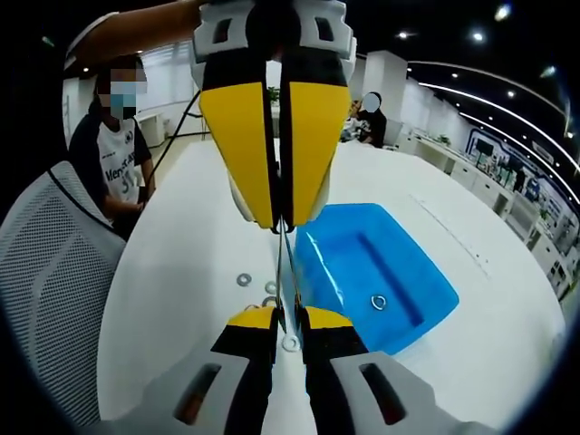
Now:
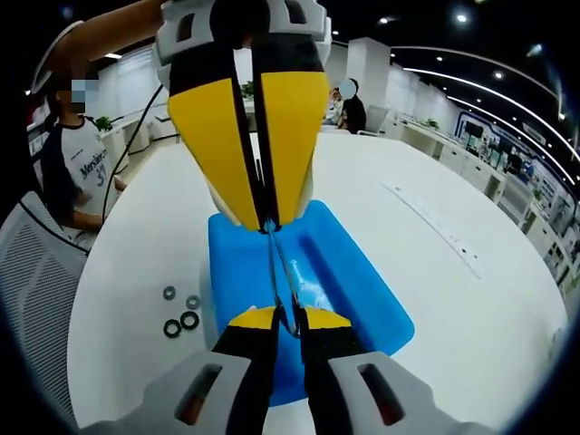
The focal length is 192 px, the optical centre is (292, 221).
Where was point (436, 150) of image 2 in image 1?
[447, 167]
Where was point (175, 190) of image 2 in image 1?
[223, 184]
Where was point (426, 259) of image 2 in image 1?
[447, 258]
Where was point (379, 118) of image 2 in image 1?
[394, 132]
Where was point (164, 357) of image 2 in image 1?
hidden
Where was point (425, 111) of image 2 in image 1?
[438, 126]
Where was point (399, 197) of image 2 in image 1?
[422, 207]
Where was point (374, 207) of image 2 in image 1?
[404, 215]
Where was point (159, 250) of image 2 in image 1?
[220, 237]
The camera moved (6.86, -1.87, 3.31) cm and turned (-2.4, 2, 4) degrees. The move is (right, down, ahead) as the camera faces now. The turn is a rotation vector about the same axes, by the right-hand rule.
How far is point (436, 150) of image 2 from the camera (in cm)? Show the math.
Match in image 1: (447, 167)
Lens distortion: too large to triangulate
Depth ≈ 268.8 cm
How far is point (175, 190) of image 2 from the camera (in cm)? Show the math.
Match in image 1: (223, 184)
Lens distortion: too large to triangulate
Depth ≈ 30.9 cm
